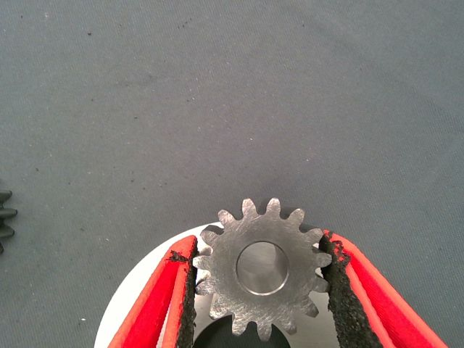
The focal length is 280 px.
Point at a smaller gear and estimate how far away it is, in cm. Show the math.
Pixel: (262, 268)
Edges: (250, 321), (276, 199)
Span in pixels = sqrt((276 - 250)^2 + (321 - 199)^2) = 125 px
Actual span ≈ 3.5 cm
Distance = focal length * actual span / span in pixels = 280 * 3.5 / 125 = 7.8 cm
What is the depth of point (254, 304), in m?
0.08
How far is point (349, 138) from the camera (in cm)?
14.8
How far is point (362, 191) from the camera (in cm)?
14.6
